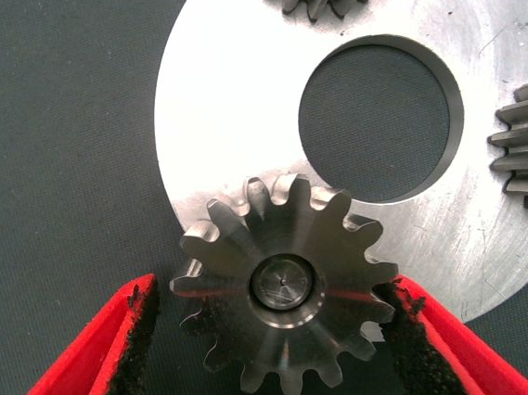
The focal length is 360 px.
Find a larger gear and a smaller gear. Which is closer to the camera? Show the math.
Larger gear: pixel (281, 276), depth ≈ 7.9 cm
Smaller gear: pixel (510, 111), depth ≈ 10.3 cm
Compare the depths: 7.9 < 10.3
Closer to the camera: larger gear
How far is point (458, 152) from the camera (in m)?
0.109
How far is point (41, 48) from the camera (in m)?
0.112
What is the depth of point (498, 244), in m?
0.110
